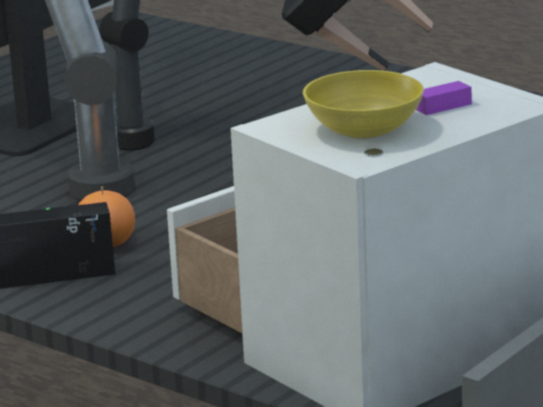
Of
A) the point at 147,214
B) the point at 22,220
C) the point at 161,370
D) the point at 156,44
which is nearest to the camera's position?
the point at 161,370

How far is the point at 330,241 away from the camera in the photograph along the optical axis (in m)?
2.119

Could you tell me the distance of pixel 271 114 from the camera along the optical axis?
3.122m

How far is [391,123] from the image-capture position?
83.95 inches

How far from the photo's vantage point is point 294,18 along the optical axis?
275.5 cm

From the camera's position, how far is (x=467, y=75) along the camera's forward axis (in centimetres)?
234.1

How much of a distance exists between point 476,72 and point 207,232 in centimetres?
352.8

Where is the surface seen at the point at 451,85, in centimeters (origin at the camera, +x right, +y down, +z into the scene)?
(21.0, -13.8, 224.5)

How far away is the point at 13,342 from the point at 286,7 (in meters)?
1.772

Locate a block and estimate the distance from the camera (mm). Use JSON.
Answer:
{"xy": [445, 97], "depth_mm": 2224}

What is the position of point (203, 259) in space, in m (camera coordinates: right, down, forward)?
(-0.084, 0.069, 2.386)

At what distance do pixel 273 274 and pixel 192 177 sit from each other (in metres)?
0.682

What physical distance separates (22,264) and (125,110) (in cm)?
50.6

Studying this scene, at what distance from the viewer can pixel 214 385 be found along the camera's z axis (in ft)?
7.482

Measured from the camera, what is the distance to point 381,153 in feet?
6.930

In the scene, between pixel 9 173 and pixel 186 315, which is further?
pixel 9 173

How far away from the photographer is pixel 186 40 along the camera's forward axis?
3.500 metres

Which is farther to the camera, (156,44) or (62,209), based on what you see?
(156,44)
